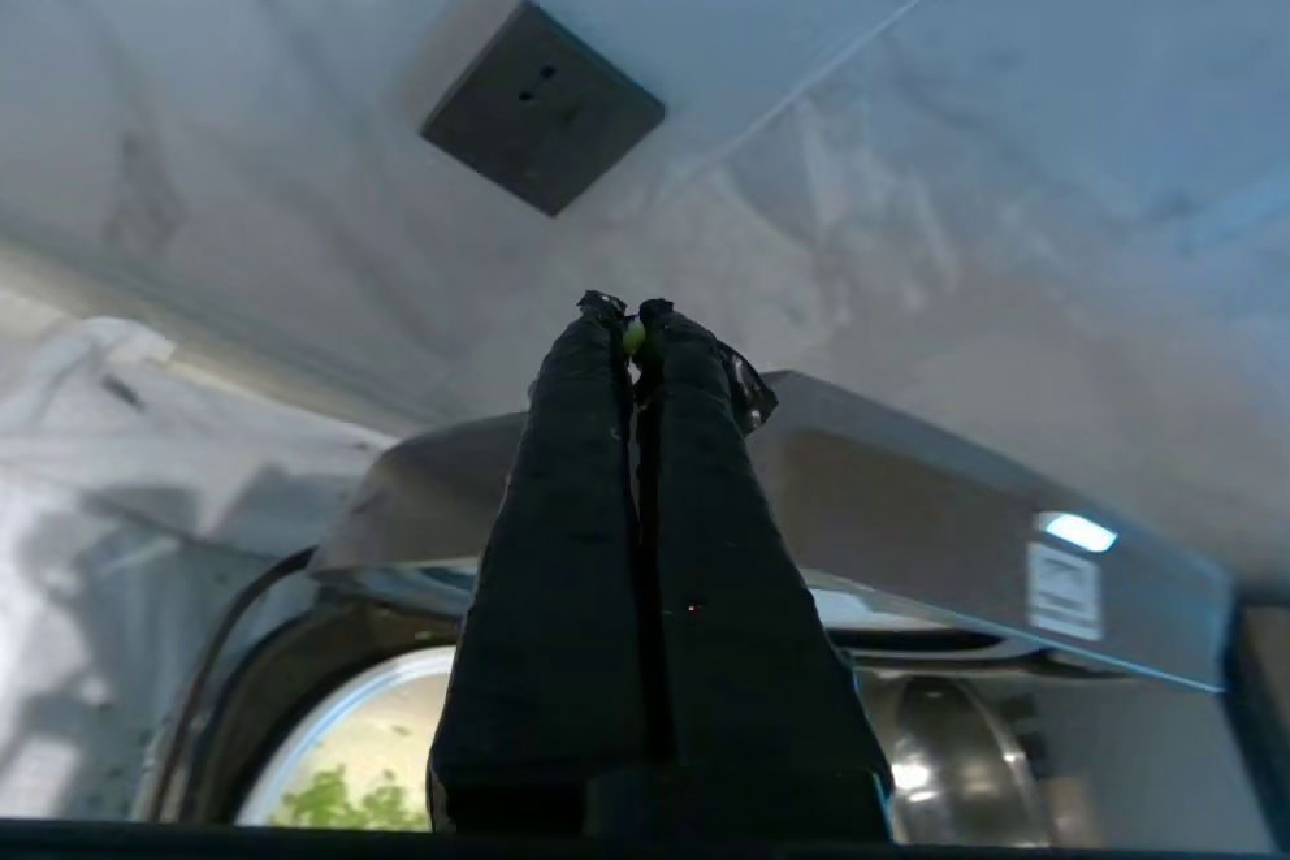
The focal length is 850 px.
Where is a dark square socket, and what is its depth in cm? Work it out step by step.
Position in the image: (541, 107)
Opposite edges: (471, 62), (607, 171)
Apparent size = sqrt((607 - 471)^2 + (171 - 62)^2) = 174 px
Real size: about 9.1 cm
Depth = focal length * real size / apparent size = 850 * 9.1 / 174 = 44.5 cm
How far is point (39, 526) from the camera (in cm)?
48.1
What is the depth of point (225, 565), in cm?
54.1
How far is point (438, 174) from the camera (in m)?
0.47
